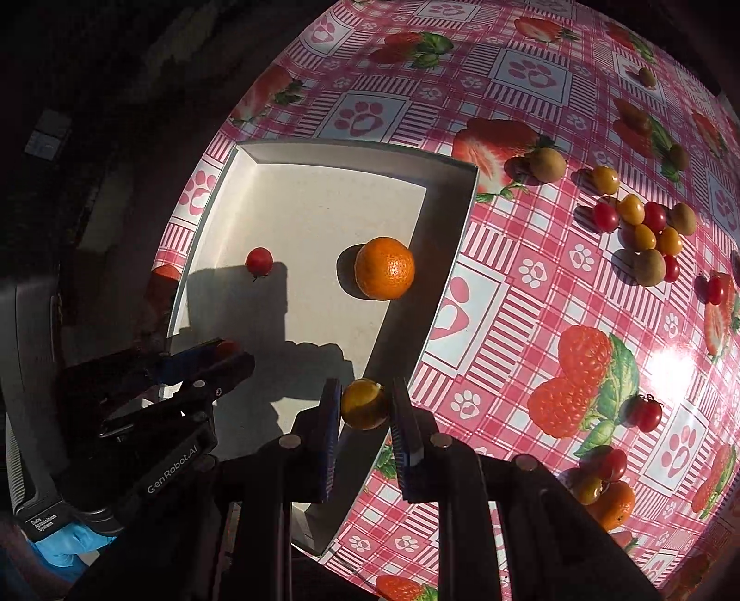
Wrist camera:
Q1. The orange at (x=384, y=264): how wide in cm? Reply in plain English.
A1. Something like 3.5 cm.

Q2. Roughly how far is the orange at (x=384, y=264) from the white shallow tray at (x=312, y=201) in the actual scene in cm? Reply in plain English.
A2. Looks like 10.1 cm.

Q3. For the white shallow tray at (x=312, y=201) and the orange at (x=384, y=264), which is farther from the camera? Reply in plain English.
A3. The white shallow tray is the farther one.

